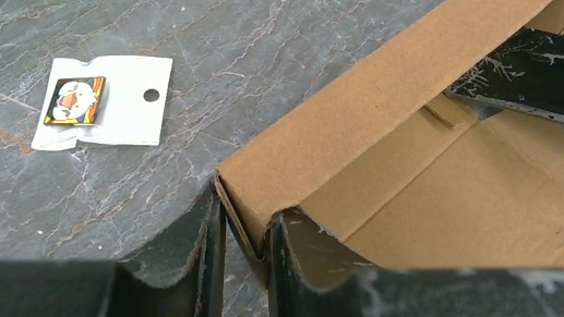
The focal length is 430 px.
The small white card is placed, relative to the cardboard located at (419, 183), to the left in this shot.
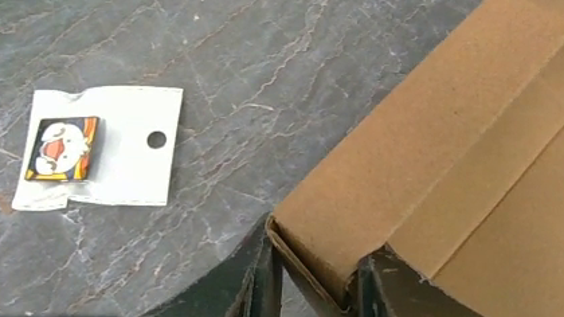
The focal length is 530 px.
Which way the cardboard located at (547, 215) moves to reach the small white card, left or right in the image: left.
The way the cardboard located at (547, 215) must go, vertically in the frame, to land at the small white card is up.
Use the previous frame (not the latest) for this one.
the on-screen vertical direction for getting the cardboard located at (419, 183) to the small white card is up
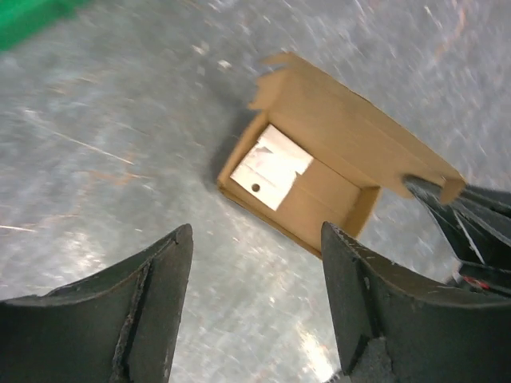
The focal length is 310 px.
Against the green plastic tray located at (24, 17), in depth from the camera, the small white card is farther.
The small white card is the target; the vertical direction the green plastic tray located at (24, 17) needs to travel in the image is down.
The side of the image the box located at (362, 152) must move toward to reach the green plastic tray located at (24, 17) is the left.
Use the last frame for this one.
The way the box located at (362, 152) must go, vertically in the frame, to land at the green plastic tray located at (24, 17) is up.
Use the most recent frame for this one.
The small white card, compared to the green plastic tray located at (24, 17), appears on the right side in the image.
